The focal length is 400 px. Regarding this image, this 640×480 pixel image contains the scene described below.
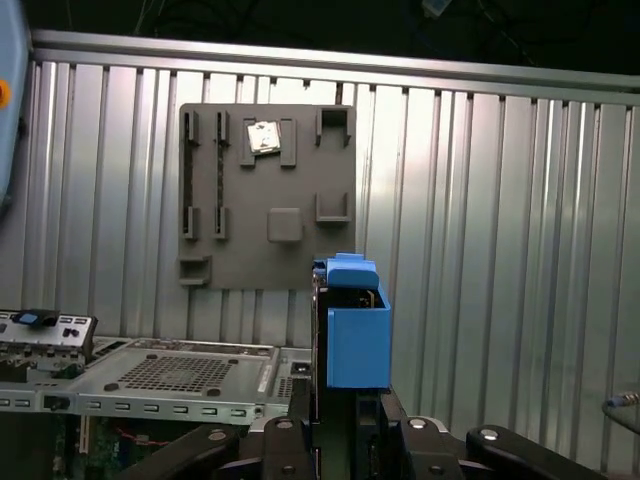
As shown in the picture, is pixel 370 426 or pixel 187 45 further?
pixel 187 45

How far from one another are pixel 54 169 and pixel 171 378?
30.0cm

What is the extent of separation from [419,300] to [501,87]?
0.906 feet

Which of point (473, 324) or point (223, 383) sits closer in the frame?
point (223, 383)

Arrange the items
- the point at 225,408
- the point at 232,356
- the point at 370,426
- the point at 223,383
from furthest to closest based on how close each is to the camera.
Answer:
the point at 232,356 > the point at 223,383 > the point at 225,408 > the point at 370,426

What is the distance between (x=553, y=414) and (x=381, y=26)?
49.13 inches

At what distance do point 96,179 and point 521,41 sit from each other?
1.411m

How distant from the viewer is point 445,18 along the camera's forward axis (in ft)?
4.284

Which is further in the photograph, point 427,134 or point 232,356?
point 427,134

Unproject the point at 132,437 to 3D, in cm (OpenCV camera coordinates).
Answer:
(-21.5, 22.0, 44.8)

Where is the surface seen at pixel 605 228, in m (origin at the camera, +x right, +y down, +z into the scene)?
(0.351, -0.021, 0.481)

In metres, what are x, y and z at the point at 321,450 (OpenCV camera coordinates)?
(0.000, 0.066, 0.127)

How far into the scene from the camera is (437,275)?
475mm

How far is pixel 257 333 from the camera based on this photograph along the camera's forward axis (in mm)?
472

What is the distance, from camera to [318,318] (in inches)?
5.14

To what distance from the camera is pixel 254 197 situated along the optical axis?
461 millimetres

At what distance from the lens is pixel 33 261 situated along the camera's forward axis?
462mm

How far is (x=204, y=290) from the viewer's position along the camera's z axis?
46.9 centimetres

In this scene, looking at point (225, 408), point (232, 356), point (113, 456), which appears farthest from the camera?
point (113, 456)

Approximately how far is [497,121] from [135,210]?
0.447 m

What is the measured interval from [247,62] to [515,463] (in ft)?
1.600

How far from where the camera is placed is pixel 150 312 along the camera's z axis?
1.536 ft

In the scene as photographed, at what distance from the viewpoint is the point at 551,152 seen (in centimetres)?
47.8
